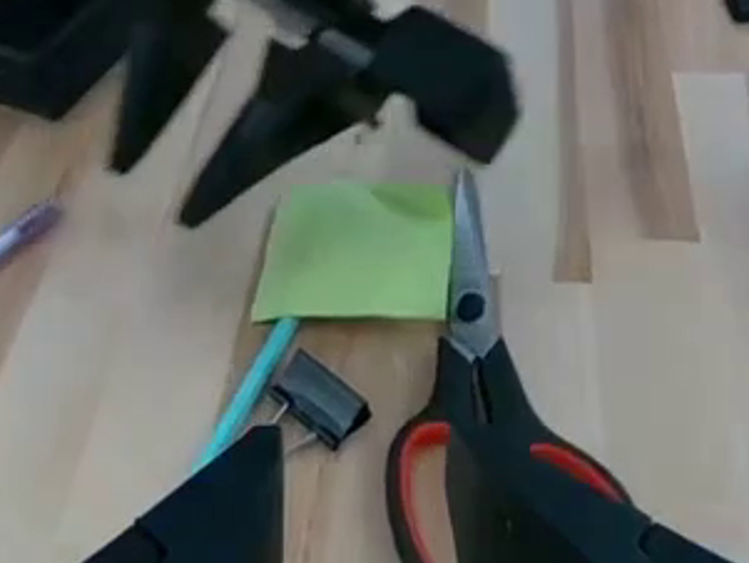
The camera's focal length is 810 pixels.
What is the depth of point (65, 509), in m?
0.274
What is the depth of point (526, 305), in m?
0.312
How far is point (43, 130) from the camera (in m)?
0.394
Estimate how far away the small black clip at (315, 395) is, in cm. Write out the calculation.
Physical size ~ 3.4 cm
Opposite edges: (285, 369), (354, 430)
Apparent size = sqrt((354 - 285)**2 + (430 - 369)**2) = 92 px
Depth = focal length * physical size / apparent size = 810 * 3.4 / 92 = 29.9 cm
